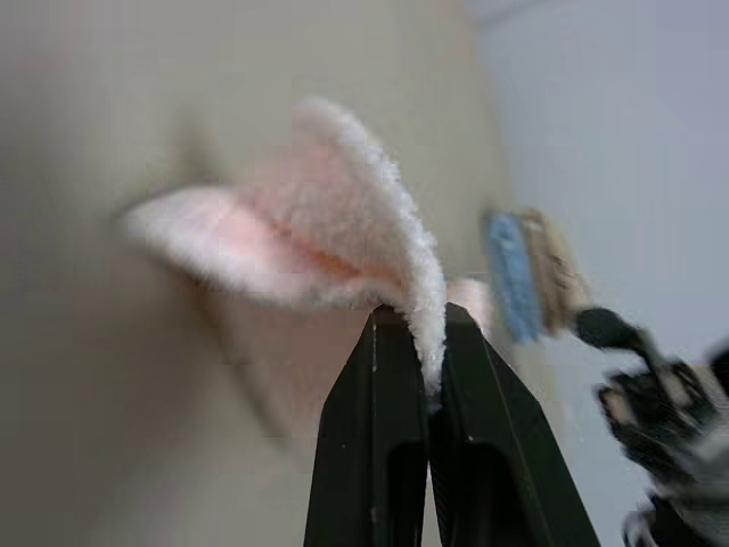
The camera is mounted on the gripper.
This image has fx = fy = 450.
- Which sits further from the lens, the spot at (88, 196) or the spot at (257, 411)?
- The spot at (257, 411)
- Depth estimate for the spot at (466, 506), please. Roughly is fine. Say it as you would aloud.
- Six centimetres
- Which is more close to camera, the spot at (103, 293) or the spot at (420, 316)?
- The spot at (420, 316)
